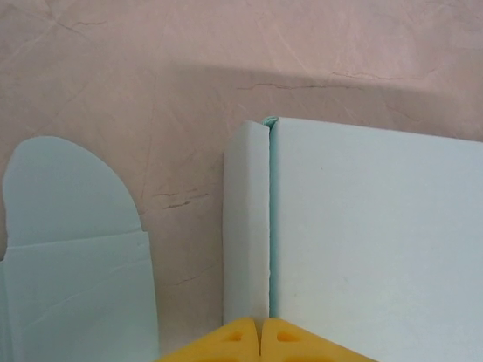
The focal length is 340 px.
Q: in the gripper's own frame, how should the end effector translate to align with the paper box at (393,242) (m)? Use signs: + is right and down. (0.052, -0.003)
Distance from the jaw tips to the paper box at (393,242) along the approach axis (m)? 0.044
